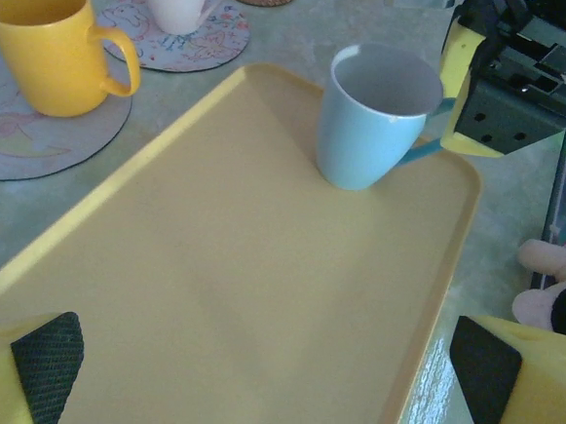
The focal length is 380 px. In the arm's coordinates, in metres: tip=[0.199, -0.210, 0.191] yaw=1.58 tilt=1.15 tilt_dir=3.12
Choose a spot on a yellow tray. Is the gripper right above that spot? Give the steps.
Yellow tray: at (242, 279)
Spot straight below the gripper: (240, 405)
Offset right in the image ≈ -0.003 m
Offset up in the image ≈ 0.084 m
Image right, in the arm's axes = (cos(yaw), sin(yaw)) = (cos(1.58), sin(1.58)) = (-0.009, 1.000)
Image up, in the arm's axes = (-sin(yaw), cos(yaw)) = (-1.000, -0.009)
Move = offset right * image right + offset up * image up = -0.003 * (-0.009, 1.000) + 0.084 * (-1.000, -0.009) = (-0.084, -0.004) m
Target = tip + move = (0.199, -0.210) + (-0.084, -0.004) = (0.115, -0.214) m
Length of the move = sqrt((-0.084)^2 + (-0.004)^2) = 0.084 m
Lined up (within 0.02 m)? 0.084 >= 0.02, so no
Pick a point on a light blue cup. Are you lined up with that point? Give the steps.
Light blue cup: at (377, 117)
Spot straight below the gripper: (240, 405)
Offset right in the image ≈ 0.080 m
Offset up in the image ≈ 0.160 m
Image right, in the arm's axes = (cos(yaw), sin(yaw)) = (cos(1.58), sin(1.58)) = (-0.009, 1.000)
Image up, in the arm's axes = (-sin(yaw), cos(yaw)) = (-1.000, -0.009)
Move = offset right * image right + offset up * image up = 0.080 * (-0.009, 1.000) + 0.160 * (-1.000, -0.009) = (-0.161, 0.079) m
Target = tip + move = (0.199, -0.210) + (-0.161, 0.079) = (0.038, -0.131) m
Length of the move = sqrt((-0.161)^2 + 0.079^2) = 0.179 m
Lined up (within 0.02 m)? 0.179 >= 0.02, so no
